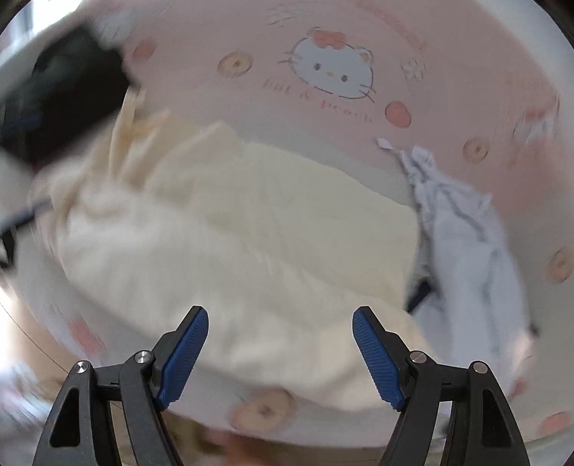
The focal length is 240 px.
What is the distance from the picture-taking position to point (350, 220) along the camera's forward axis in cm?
28.7

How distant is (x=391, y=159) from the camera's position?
0.361 meters

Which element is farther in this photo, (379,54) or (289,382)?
(379,54)

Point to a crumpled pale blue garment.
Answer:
[462, 225]

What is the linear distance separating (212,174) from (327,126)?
20.2 cm

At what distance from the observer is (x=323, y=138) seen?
342 millimetres

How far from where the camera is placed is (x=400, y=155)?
1.201 ft

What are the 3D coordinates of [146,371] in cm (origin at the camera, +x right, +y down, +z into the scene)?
(-4.7, 4.6, 6.0)

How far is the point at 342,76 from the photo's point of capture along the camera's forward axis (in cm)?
37.6

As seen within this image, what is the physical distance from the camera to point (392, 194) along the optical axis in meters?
0.332

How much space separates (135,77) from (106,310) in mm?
411

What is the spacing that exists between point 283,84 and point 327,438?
516 millimetres

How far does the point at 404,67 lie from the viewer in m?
0.357

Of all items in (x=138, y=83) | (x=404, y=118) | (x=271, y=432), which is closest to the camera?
(x=271, y=432)

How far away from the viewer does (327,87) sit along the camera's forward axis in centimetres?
37.6

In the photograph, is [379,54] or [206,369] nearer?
[206,369]

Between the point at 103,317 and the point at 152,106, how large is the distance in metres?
0.320

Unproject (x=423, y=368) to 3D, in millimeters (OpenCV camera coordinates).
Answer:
(47, 46, 62)
